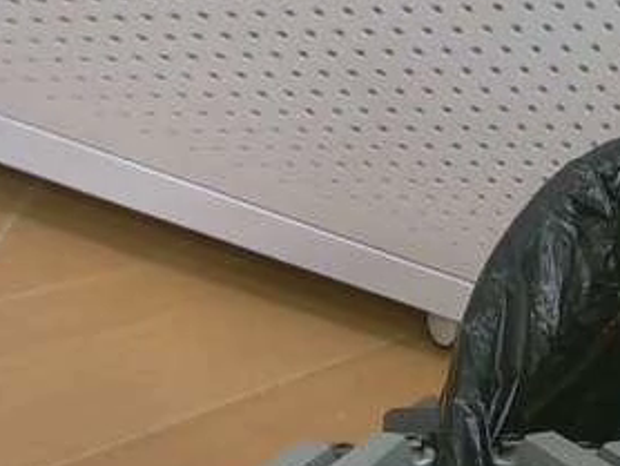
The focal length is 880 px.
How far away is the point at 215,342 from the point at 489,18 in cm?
33.0

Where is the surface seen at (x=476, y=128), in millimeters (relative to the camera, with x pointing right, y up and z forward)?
(114, 71, 591)

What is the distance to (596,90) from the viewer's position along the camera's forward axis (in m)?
0.556

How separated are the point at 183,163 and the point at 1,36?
148mm

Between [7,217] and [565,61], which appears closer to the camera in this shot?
[565,61]

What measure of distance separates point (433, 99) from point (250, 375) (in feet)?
0.850

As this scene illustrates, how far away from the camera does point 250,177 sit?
65.4 centimetres

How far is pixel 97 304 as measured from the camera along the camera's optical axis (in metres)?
0.696

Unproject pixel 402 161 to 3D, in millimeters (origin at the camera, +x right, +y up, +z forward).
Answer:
(66, 50, 619)

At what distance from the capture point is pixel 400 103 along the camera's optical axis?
23.20 inches

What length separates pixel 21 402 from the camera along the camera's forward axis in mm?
618

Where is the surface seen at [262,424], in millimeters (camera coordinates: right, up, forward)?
(-34, -142, 659)

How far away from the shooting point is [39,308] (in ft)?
2.222

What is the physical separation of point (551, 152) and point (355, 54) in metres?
0.151

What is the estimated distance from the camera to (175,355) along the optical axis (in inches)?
26.81

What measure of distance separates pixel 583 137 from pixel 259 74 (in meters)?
0.222

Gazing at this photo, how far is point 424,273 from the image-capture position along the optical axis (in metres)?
0.681

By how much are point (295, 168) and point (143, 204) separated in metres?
0.127

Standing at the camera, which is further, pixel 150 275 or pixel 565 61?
pixel 150 275

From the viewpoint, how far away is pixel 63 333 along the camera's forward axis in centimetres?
66.9
